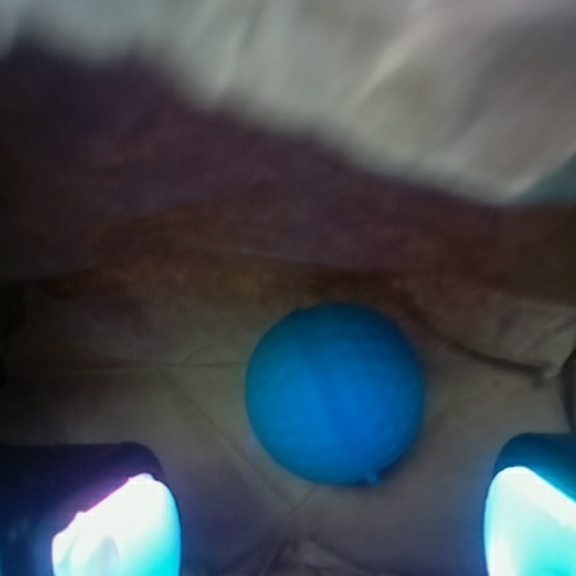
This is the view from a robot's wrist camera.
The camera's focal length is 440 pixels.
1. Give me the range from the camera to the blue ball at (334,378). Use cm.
Estimated at 8.6 centimeters.
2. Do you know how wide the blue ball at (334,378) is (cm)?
I'd estimate 3.8 centimeters.
